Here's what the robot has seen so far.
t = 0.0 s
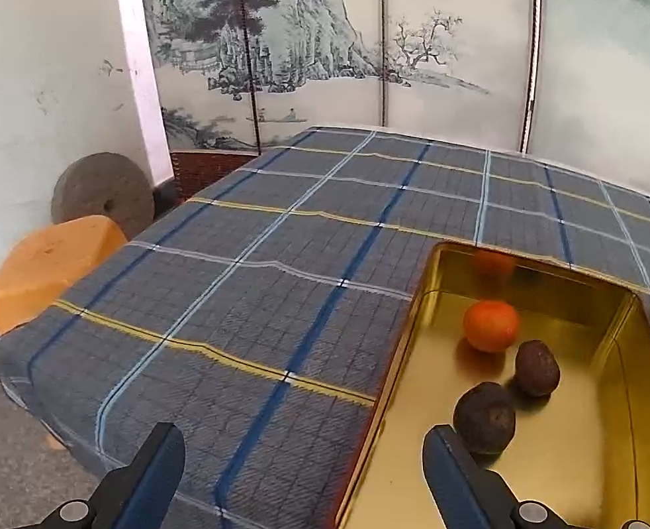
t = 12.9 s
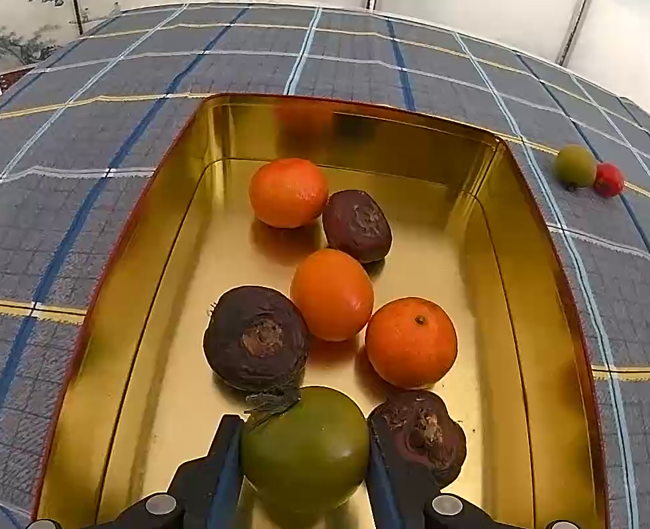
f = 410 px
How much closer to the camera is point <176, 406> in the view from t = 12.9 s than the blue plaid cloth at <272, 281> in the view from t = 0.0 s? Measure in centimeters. 19.5
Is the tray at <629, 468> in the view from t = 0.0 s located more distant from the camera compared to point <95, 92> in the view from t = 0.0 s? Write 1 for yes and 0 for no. 0
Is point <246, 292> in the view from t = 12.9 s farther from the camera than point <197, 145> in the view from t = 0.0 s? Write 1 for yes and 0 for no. 0
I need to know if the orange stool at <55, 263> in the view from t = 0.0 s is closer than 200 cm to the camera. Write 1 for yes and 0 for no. 1
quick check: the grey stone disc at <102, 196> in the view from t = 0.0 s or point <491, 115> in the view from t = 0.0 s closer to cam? point <491, 115> in the view from t = 0.0 s
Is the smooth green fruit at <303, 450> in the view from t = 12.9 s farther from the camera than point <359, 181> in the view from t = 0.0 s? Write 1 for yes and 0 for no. 0
